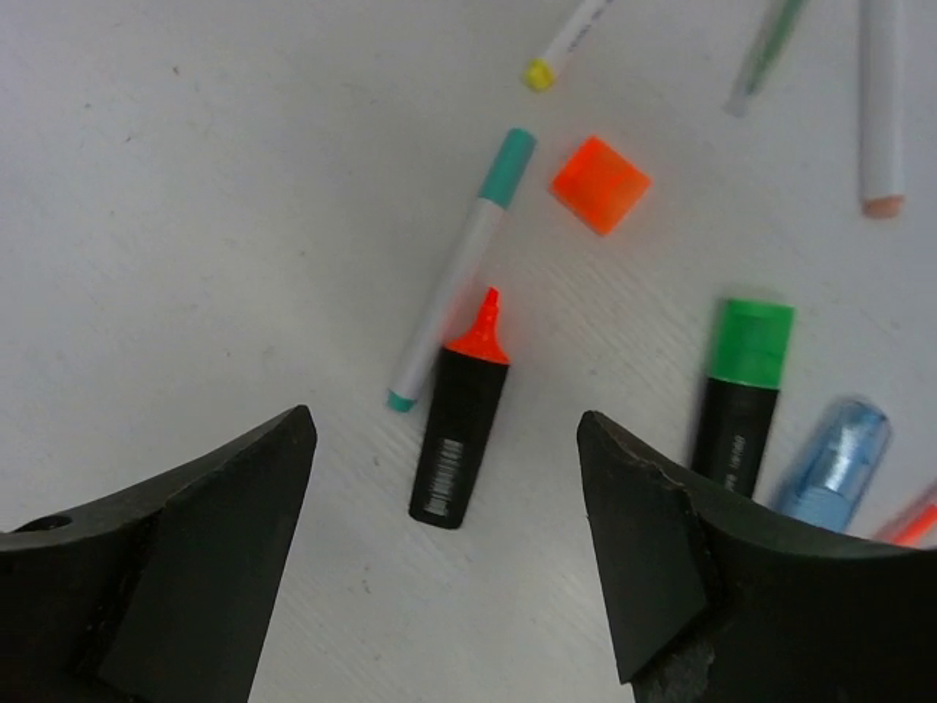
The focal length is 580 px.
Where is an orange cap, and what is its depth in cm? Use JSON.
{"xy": [600, 186], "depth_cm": 21.9}
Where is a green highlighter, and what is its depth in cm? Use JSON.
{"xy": [747, 369], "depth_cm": 21.6}
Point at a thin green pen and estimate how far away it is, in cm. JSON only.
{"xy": [779, 25], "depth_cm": 21.8}
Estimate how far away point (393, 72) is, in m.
0.23
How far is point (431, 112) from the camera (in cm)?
23.4
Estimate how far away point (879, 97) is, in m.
0.22
